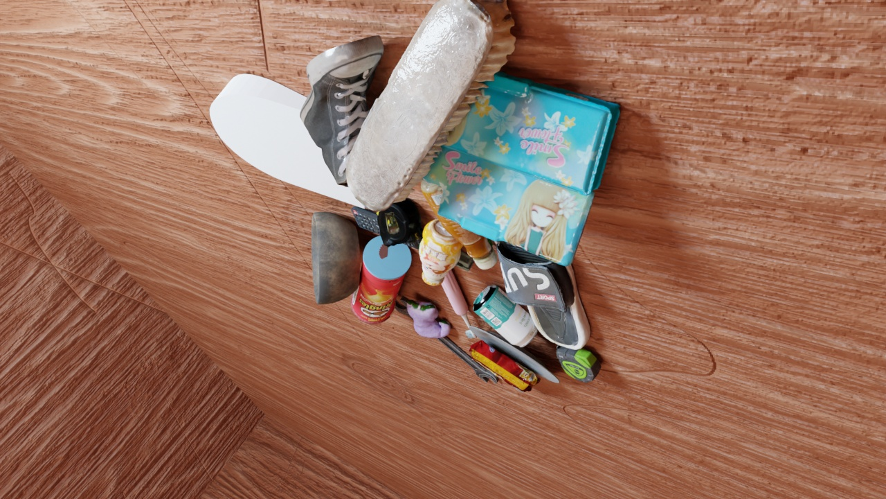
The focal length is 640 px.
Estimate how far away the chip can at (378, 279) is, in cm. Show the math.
Opposite edges: (397, 244), (370, 323)
Real size across the view ≈ 15.1 cm
Apparent size = √((397 - 370)² + (323 - 244)²) = 83 px
Depth = focal length · real size / apparent size = 640 · 15.1 / 83 = 116.4 cm
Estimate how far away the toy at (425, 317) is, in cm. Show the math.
Opposite edges: (411, 300), (441, 338)
Real size across the view ≈ 9.2 cm
Apparent size = √((441 - 411)² + (338 - 300)²) = 48 px
Depth = focal length · real size / apparent size = 640 · 9.2 / 48 = 122.7 cm
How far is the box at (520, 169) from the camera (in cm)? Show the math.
Opposite edges: (544, 84), (491, 239)
Real size across the view ≈ 17.7 cm
Apparent size = √((544 - 491)² + (239 - 84)²) = 164 px
Depth = focal length · real size / apparent size = 640 · 17.7 / 164 = 69.1 cm
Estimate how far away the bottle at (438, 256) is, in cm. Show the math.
Opposite edges: (441, 222), (426, 284)
Real size across the view ≈ 9.4 cm
Apparent size = √((441 - 426)² + (284 - 222)²) = 64 px
Depth = focal length · real size / apparent size = 640 · 9.4 / 64 = 94.0 cm
